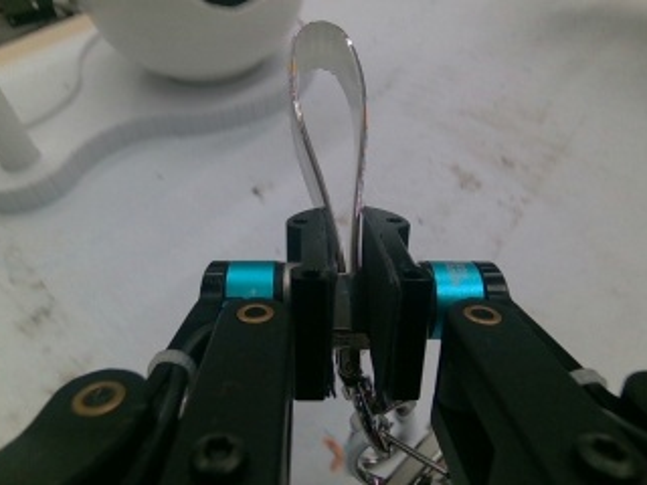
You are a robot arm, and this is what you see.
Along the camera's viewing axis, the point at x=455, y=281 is 0.09 m out.
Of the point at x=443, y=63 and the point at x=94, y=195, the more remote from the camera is the point at x=443, y=63.
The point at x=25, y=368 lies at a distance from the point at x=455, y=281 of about 0.18 m.
